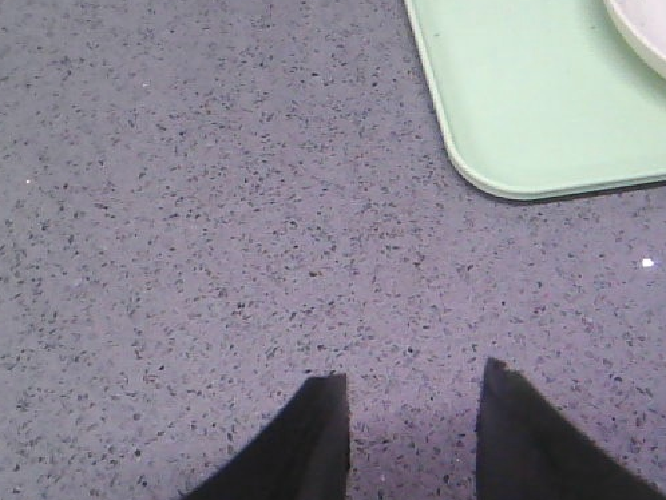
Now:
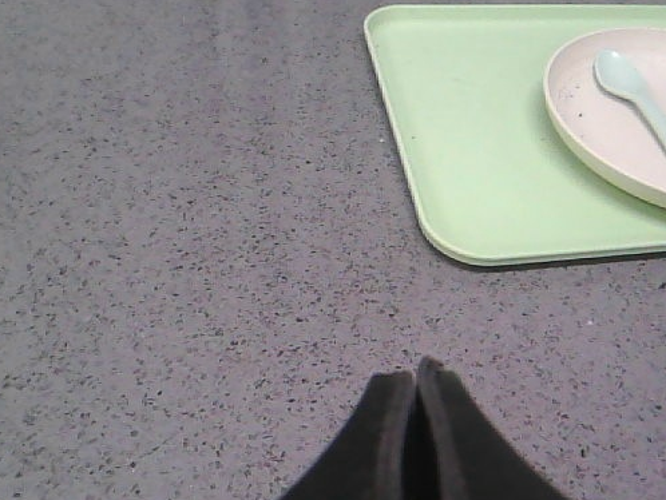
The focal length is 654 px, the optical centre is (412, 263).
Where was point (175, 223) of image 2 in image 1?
[167, 161]
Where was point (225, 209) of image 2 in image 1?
[222, 140]
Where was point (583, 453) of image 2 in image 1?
[639, 422]
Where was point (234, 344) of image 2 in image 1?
[241, 306]
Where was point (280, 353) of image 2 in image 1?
[292, 316]
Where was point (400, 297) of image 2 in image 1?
[426, 241]
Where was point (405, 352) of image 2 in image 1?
[434, 308]
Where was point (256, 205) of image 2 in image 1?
[256, 133]
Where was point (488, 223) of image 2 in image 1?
[528, 143]
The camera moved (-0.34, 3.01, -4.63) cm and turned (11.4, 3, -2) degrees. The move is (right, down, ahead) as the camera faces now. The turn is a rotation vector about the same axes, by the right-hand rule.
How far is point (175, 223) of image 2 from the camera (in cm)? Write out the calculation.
Match in image 1: (167, 161)
Lens distortion: small
With the camera's turn undone = (167, 161) rotated by (-11.4, -3, 2) degrees = (132, 282)
Disparity in y = 282 - 223 = 59 px
Pixels from centre = 282 - 263 = 19 px
Depth = (focal length * move down - pixels from centre * move ahead) / disparity = (654 * 3.01 - 19 * (-4.63)) / 59 = (1968.54 - (-87.97)) / 59 = 2056.51 / 59 = 34.9 cm
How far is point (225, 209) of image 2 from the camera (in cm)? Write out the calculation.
Match in image 1: (222, 140)
Lens distortion: small
With the camera's turn undone = (222, 140) rotated by (-11.4, -3, 2) degrees = (190, 264)
Disparity in y = 264 - 209 = 55 px
Pixels from centre = 264 - 263 = 1 px
Depth = (focal length * move down - pixels from centre * move ahead) / disparity = (654 * 3.01 - 1 * (-4.63)) / 55 = (1968.54 - (-4.63)) / 55 = 1973.17 / 55 = 35.9 cm
